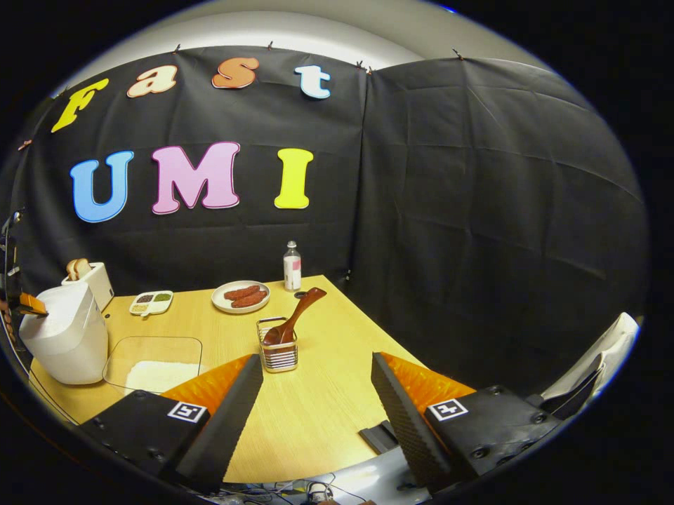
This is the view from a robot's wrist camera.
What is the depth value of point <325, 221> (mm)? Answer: around 1096 mm
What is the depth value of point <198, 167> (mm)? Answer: around 688 mm
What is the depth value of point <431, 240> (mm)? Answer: around 860 mm
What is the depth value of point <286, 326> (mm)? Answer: around 426 mm
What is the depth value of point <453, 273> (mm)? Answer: around 784 mm
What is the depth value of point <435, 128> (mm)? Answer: around 759 mm
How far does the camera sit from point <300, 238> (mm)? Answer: around 1042 mm
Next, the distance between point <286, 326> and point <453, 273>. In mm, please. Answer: around 663 mm
